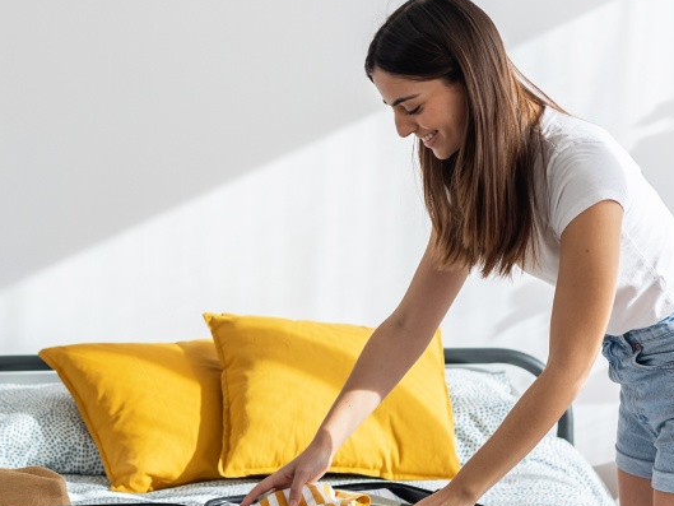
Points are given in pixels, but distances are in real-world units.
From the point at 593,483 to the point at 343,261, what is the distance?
2.52ft

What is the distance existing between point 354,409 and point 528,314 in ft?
3.33

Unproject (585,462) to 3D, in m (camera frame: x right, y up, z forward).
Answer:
(0.51, -0.43, 2.67)

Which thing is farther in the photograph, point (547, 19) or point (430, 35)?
point (547, 19)

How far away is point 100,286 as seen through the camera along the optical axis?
9.44ft

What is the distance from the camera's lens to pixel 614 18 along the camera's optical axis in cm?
295

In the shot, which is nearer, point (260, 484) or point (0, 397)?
point (260, 484)

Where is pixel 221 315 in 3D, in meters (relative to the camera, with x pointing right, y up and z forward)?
(-0.25, -0.13, 2.72)

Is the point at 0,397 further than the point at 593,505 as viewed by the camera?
Yes

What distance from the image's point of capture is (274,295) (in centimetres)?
291

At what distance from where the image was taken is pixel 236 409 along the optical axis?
2.56m

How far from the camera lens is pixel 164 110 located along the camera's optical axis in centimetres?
289

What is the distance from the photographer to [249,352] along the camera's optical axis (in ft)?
8.59

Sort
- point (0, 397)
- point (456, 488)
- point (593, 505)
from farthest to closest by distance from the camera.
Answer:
point (0, 397) > point (593, 505) > point (456, 488)

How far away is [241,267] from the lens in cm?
291

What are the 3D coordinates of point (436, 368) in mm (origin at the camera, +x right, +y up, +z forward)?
(205, -242, 2686)

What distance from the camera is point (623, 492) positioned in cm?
211

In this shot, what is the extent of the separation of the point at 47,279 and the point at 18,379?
244 millimetres

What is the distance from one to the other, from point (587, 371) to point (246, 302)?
130 centimetres

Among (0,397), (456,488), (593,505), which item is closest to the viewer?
(456,488)

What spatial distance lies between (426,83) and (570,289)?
1.15ft

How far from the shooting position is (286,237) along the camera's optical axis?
9.56 ft

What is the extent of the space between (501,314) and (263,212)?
592mm
